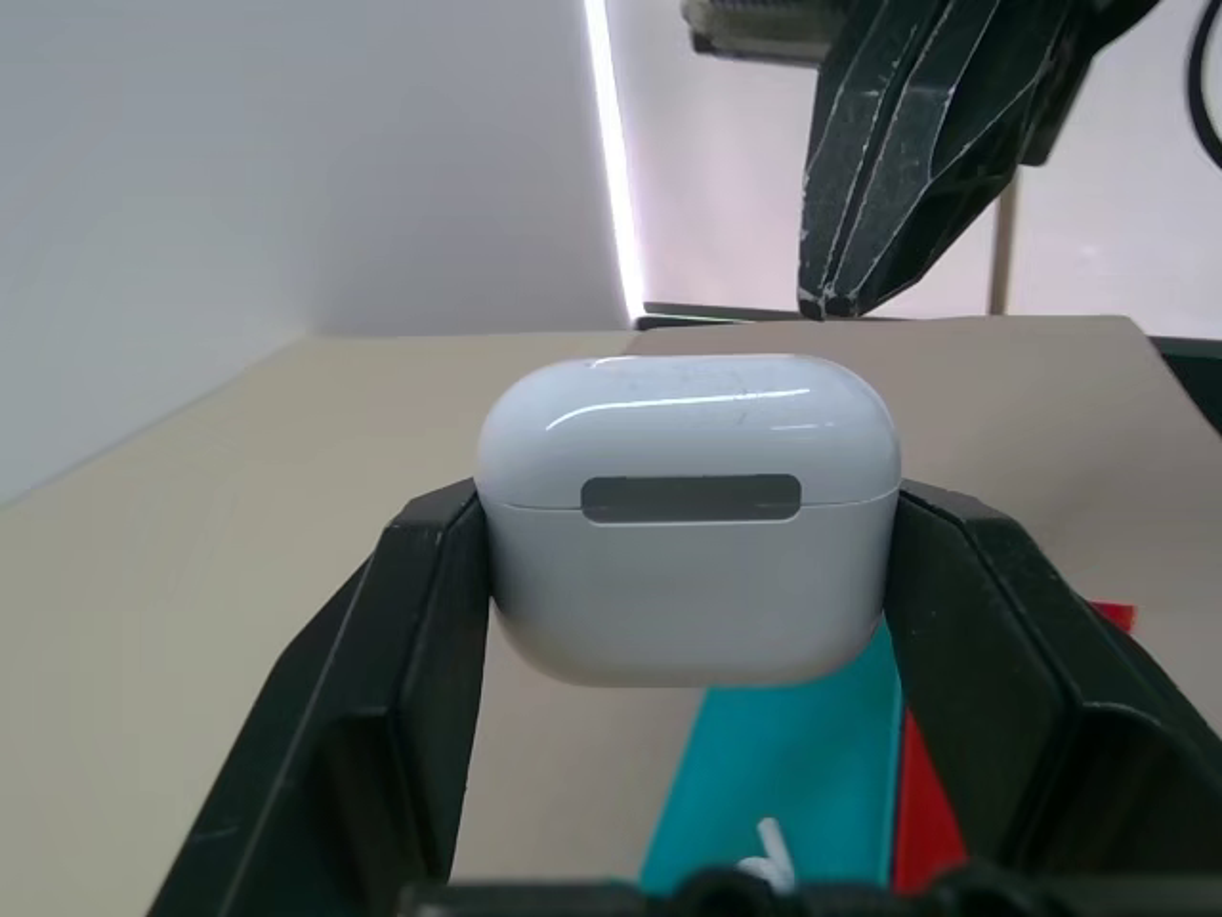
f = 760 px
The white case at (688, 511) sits 9 centimetres from the camera.
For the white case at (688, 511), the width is 5 centimetres.
